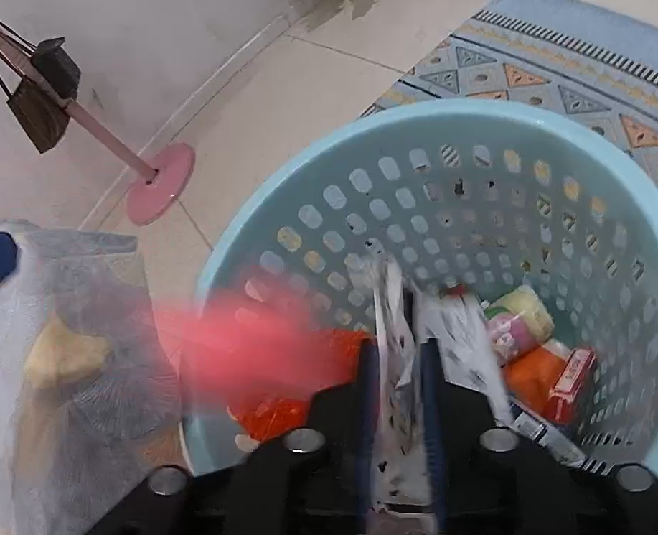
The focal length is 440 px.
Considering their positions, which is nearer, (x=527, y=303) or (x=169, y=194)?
(x=527, y=303)

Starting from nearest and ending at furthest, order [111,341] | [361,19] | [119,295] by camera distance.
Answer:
[111,341]
[119,295]
[361,19]

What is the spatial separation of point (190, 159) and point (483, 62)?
1.250 m

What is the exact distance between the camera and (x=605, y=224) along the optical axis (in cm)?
19.7

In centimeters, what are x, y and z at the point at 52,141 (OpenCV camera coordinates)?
(-94.2, -39.8, 122.6)

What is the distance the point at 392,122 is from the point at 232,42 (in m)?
1.724

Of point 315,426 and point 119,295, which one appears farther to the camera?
point 119,295

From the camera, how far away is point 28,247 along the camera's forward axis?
254 millimetres

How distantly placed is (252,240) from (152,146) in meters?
1.705

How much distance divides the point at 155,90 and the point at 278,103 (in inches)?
22.37

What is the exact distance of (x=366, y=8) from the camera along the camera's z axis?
1544 mm

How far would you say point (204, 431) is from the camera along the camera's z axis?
0.220 metres

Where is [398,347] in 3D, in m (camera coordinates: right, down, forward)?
(0.019, 0.022, 0.118)

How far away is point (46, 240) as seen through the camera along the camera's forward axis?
0.263 metres

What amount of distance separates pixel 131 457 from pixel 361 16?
5.693 ft

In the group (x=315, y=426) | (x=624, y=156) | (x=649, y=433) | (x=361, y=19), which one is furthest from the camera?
(x=361, y=19)

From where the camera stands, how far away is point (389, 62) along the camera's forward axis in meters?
1.323

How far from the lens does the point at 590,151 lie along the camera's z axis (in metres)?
0.179

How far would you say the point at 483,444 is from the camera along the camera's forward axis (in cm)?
7.3

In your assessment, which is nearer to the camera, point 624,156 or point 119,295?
point 624,156

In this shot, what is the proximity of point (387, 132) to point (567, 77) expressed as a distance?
16.44 inches

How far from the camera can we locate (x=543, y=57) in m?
0.537

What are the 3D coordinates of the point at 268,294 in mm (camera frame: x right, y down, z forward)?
(-41, 18, 297)
